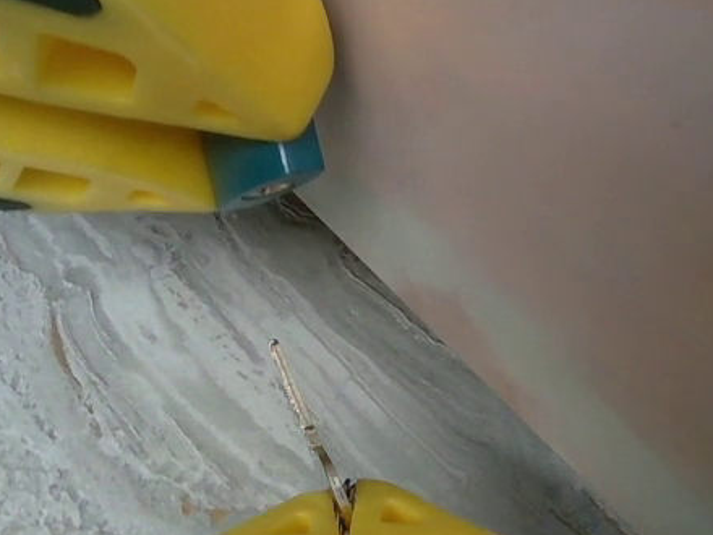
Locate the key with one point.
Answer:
(300, 409)

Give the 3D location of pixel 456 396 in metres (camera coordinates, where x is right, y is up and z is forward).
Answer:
(0.025, -0.033, 0.161)

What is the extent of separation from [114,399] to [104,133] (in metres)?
0.091

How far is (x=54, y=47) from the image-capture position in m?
0.068

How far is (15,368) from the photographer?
16.3cm

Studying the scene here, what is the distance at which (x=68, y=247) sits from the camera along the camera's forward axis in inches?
7.25

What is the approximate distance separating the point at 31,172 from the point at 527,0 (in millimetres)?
76

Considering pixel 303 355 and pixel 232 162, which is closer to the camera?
pixel 232 162

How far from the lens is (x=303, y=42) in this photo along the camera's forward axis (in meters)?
0.084

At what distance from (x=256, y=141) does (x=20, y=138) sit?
0.032 meters

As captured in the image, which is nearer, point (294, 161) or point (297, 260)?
point (294, 161)

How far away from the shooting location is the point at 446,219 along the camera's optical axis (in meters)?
0.095

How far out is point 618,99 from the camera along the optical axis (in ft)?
0.201

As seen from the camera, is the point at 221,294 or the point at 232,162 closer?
the point at 232,162

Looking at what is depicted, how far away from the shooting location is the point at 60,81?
7.1 centimetres

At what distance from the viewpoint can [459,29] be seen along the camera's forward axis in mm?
73

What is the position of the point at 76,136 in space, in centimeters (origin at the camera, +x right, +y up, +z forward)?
(-3.9, 1.8, 8.8)
